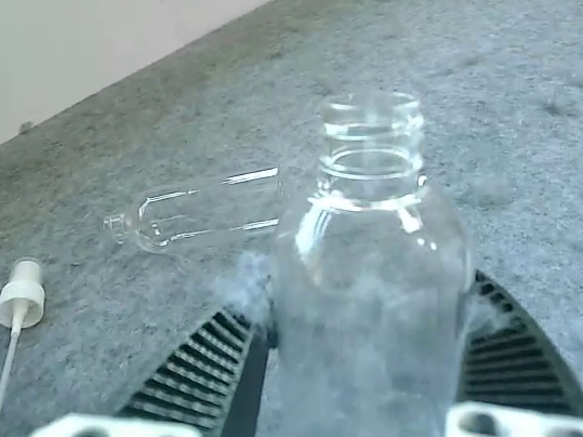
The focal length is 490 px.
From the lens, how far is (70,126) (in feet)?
1.489

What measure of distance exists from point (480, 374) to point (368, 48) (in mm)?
445

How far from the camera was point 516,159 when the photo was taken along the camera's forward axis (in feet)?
1.051

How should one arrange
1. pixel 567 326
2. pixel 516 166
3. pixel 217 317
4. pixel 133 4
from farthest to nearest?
1. pixel 133 4
2. pixel 516 166
3. pixel 567 326
4. pixel 217 317

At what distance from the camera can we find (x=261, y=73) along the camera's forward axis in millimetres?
481

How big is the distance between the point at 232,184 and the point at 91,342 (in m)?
0.139

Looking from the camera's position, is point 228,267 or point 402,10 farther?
point 402,10

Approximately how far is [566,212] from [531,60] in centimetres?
19.9

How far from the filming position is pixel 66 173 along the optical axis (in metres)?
0.395

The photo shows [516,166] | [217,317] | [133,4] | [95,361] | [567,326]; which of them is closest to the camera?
[217,317]

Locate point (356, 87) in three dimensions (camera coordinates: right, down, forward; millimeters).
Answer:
(57, -116, 429)

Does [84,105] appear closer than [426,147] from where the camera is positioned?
No

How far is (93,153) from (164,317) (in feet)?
0.672

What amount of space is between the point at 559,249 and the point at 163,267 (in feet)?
0.735

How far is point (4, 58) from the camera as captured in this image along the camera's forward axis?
1.420 feet

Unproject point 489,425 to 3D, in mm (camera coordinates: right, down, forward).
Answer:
(30, 31, 74)

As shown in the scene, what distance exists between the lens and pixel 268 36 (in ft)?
1.798

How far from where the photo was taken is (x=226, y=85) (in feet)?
1.543

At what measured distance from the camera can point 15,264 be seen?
317 millimetres

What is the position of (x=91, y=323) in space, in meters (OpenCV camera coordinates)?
(-0.110, 0.058, 0.272)

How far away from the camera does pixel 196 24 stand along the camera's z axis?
57.0 centimetres

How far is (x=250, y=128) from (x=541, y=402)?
0.348m

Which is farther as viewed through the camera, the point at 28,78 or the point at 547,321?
the point at 28,78
